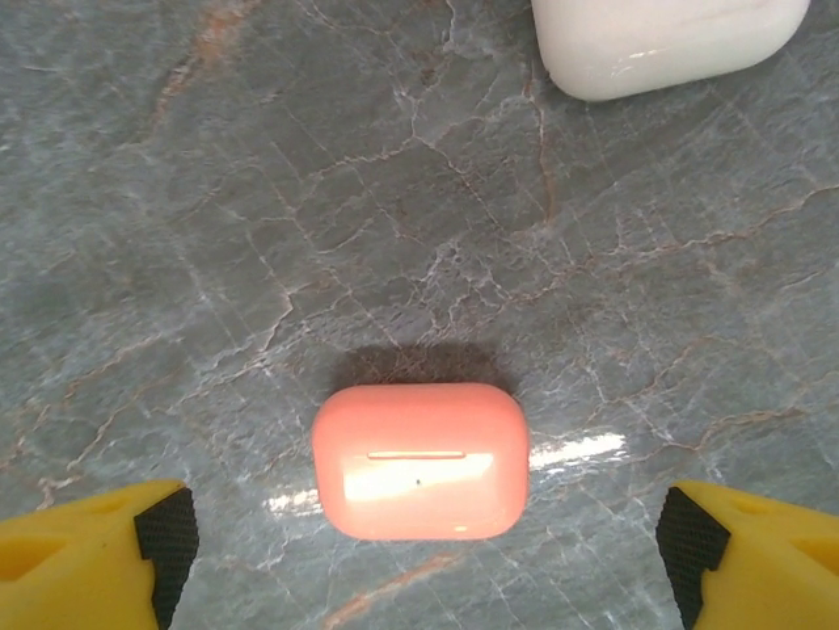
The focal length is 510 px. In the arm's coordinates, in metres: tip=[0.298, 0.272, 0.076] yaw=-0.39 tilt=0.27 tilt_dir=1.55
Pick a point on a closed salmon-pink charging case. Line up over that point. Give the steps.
Closed salmon-pink charging case: pixel (420, 460)
Spot straight below the gripper: (442, 415)
Gap right in the image ≈ -0.005 m
Gap up in the image ≈ -0.011 m
Image right, in the arm's axes = (cos(yaw), sin(yaw)) = (cos(-0.39), sin(-0.39)) = (0.925, -0.380)
Image up, in the arm's axes = (-sin(yaw), cos(yaw)) = (0.380, 0.925)
Move = gap right × image right + gap up × image up = -0.005 × (0.925, -0.380) + (-0.011) × (0.380, 0.925) = (-0.009, -0.008) m
Target = tip + move = (0.298, 0.272) + (-0.009, -0.008) = (0.289, 0.264) m
Distance to move = √((-0.009)² + (-0.008)²) = 0.012 m
Lined up before the move (within 0.02 m)? 0.012 < 0.02, so yes
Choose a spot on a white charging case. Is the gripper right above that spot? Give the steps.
White charging case: pixel (669, 40)
Spot straight below the gripper: (442, 415)
Gap right in the image ≈ 0.050 m
Gap up in the image ≈ 0.090 m
Image right, in the arm's axes = (cos(yaw), sin(yaw)) = (cos(-0.39), sin(-0.39)) = (0.925, -0.380)
Image up, in the arm's axes = (-sin(yaw), cos(yaw)) = (0.380, 0.925)
Move = gap right × image right + gap up × image up = 0.050 × (0.925, -0.380) + 0.090 × (0.380, 0.925) = (0.080, 0.064) m
Target = tip + move = (0.298, 0.272) + (0.080, 0.064) = (0.378, 0.336) m
Distance to move = √(0.080² + 0.064²) = 0.102 m
Lined up (within 0.02 m)? 0.102 ≥ 0.02, so no
